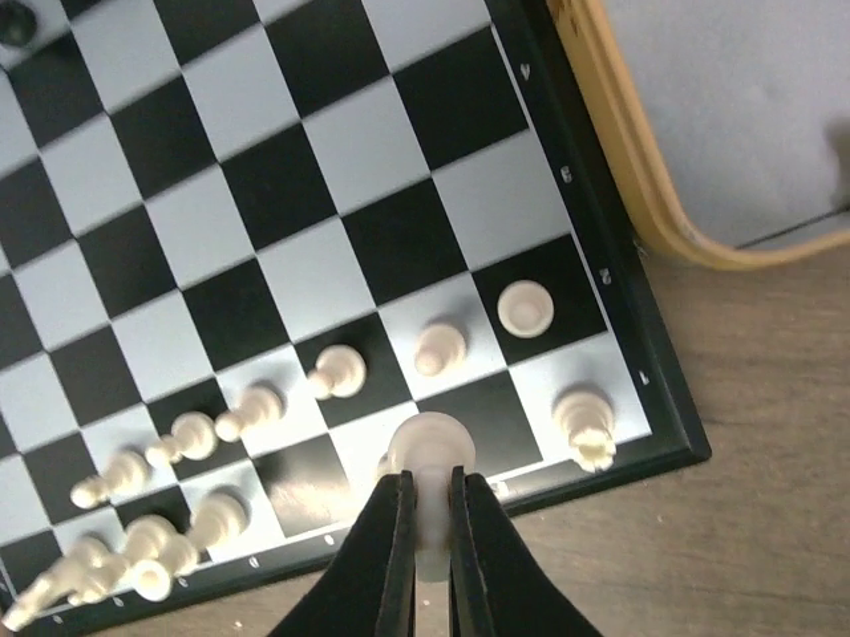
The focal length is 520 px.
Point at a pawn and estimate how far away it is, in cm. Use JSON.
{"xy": [338, 377], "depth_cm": 15.8}
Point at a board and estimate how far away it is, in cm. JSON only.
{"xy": [246, 186], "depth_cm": 16.8}
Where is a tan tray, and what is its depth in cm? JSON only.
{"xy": [666, 228], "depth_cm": 11.8}
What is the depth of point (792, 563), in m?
0.17
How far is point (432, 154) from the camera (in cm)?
15.6
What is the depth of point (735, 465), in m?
0.17
